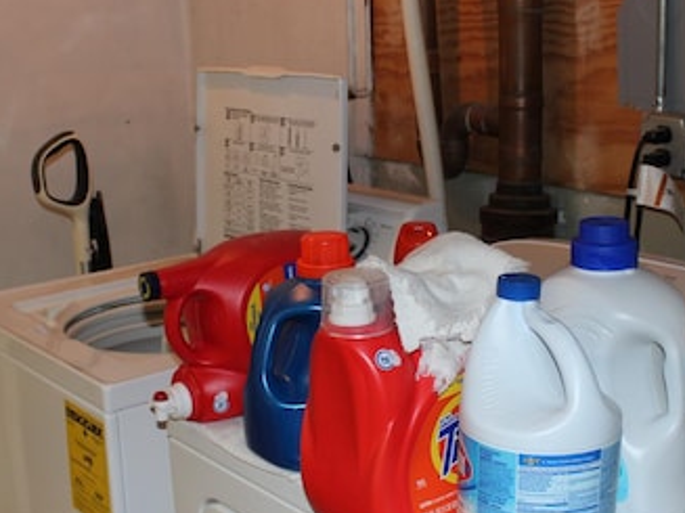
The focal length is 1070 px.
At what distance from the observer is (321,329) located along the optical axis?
1.10 m

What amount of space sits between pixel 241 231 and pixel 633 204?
73 centimetres

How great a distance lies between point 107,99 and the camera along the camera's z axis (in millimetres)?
2863

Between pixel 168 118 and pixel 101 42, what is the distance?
0.28m

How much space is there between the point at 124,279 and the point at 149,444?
0.59 m

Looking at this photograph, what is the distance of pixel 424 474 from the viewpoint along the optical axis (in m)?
1.06

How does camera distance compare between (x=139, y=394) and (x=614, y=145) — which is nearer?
(x=139, y=394)

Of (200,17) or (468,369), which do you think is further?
(200,17)

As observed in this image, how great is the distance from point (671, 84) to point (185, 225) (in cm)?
163

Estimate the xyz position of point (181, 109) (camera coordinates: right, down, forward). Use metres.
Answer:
(-0.45, -0.41, 2.99)

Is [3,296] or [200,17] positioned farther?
[200,17]

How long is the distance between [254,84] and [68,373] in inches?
26.8

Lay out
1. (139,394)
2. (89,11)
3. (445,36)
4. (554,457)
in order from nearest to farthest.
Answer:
(554,457) → (139,394) → (445,36) → (89,11)

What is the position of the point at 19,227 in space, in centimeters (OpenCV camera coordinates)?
(-83, -8, 280)

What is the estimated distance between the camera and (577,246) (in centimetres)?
109

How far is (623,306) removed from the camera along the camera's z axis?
1.03 m

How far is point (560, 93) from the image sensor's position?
200 centimetres

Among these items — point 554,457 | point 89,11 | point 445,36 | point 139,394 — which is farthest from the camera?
point 89,11

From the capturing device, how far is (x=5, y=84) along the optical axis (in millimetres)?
2702

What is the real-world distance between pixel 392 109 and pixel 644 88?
2.32 ft

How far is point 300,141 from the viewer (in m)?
1.91

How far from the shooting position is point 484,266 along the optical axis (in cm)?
114

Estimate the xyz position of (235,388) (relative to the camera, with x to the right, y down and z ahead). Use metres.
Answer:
(-0.13, 0.17, 1.36)
